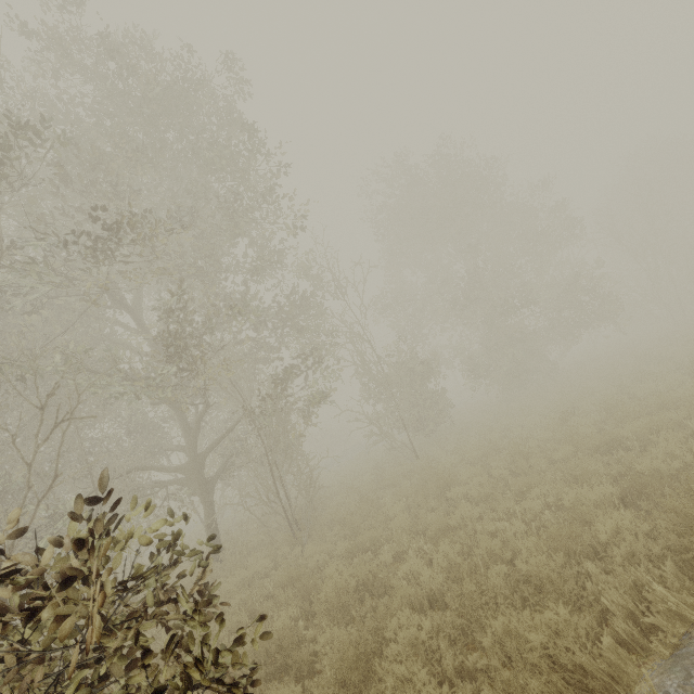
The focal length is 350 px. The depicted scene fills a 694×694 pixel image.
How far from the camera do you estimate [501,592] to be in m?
4.57

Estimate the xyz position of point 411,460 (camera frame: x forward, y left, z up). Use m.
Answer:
(13.69, -2.55, -4.47)

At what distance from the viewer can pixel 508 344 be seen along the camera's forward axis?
67.4ft

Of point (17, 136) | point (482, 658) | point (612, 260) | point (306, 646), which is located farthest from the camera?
point (612, 260)

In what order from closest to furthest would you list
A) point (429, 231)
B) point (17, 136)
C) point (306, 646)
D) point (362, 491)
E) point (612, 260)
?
1. point (306, 646)
2. point (17, 136)
3. point (362, 491)
4. point (429, 231)
5. point (612, 260)

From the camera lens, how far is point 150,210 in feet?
28.5

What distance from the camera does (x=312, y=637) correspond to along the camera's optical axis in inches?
218

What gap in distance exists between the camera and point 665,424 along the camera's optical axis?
7418mm

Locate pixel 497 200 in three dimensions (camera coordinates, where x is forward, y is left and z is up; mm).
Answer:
(26375, -11415, 11168)

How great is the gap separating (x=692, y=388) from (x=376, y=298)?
19.6 m

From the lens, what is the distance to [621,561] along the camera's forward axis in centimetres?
415

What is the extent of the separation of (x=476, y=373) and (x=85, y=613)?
21.7 meters

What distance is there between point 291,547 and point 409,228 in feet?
71.0

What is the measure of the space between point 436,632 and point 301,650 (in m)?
1.91

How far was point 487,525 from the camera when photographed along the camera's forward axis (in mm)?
6531

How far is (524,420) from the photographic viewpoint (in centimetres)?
1393

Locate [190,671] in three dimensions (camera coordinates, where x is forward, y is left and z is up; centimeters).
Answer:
(219, 99, -205)

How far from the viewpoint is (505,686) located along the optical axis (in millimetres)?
3205

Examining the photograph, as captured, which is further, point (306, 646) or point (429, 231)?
point (429, 231)

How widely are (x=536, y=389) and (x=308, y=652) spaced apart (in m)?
19.0

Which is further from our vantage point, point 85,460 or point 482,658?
point 85,460

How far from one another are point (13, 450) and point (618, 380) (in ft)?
76.4

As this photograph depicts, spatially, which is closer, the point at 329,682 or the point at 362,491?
the point at 329,682
